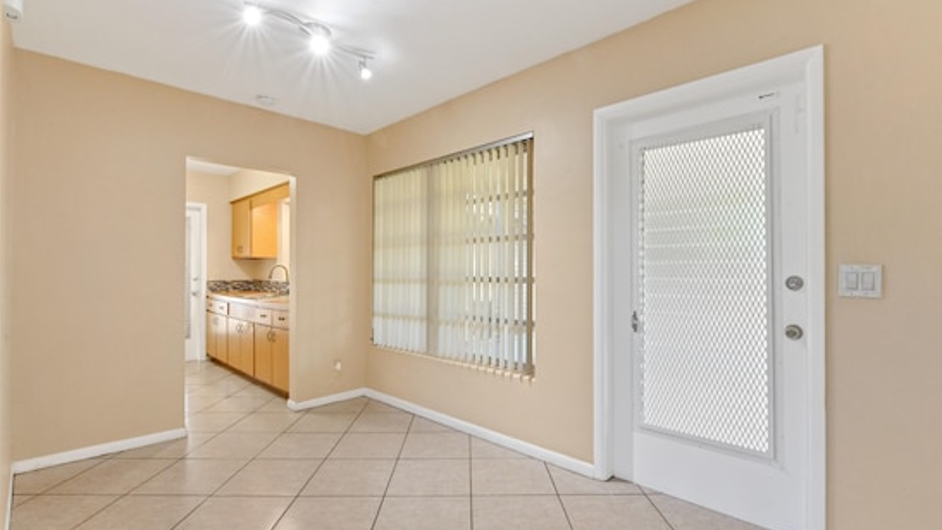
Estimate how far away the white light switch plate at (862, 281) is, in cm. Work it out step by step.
Edges: (838, 281), (882, 281)
Real size ≈ 18.0 cm
Apparent size = 882 − 838 = 44 px
Focal length ≈ 450 px
Depth = focal length × real size ÷ apparent size = 450 × 18.0 ÷ 44 = 184.1 cm
